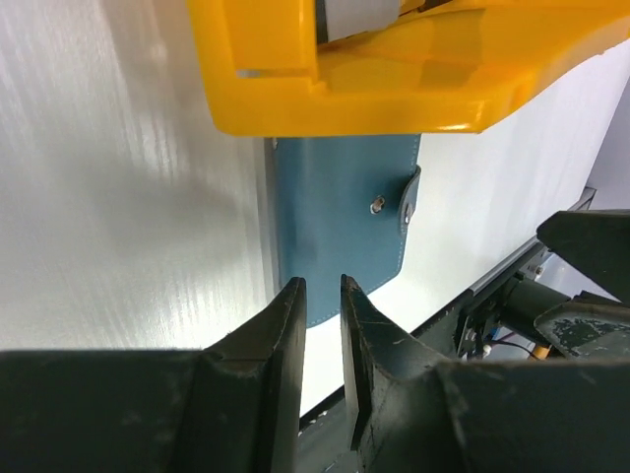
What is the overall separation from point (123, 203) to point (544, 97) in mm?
340

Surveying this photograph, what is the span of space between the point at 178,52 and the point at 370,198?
98 mm

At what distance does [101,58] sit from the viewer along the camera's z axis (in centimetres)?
9.9

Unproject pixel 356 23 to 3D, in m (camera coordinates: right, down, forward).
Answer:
(0.012, -0.070, 0.125)

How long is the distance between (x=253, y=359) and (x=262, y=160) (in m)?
0.09

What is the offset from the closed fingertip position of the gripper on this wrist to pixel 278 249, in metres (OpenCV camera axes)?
(-0.020, -0.014, 0.022)

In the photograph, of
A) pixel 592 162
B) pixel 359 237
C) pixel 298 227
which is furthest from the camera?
pixel 592 162

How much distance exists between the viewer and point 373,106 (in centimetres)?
9.1

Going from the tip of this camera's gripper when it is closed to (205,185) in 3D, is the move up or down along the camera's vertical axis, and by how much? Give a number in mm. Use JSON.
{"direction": "up", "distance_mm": 37}

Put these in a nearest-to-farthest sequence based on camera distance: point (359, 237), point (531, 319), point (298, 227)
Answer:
point (298, 227) → point (359, 237) → point (531, 319)

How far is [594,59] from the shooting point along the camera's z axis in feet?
1.21

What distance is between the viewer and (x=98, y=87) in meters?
0.10

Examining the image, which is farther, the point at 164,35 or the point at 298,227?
the point at 298,227

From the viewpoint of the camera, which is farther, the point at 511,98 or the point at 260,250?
the point at 260,250

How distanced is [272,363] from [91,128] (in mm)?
83

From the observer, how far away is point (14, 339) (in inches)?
4.38

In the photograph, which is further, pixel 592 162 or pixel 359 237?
pixel 592 162

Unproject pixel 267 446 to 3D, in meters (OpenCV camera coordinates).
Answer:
(-0.009, 0.036, 0.065)

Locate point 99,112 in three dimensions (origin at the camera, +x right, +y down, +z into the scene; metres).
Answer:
(-0.060, -0.034, 0.104)

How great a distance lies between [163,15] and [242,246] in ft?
0.28

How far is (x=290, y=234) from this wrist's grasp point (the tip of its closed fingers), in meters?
0.03

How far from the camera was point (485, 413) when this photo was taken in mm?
31

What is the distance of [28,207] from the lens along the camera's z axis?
101 mm

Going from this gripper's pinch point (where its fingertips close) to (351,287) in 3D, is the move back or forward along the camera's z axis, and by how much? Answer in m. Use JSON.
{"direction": "back", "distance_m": 0.020}

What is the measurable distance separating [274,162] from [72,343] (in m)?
0.09

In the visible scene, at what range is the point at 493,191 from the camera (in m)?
0.33

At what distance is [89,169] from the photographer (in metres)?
0.11
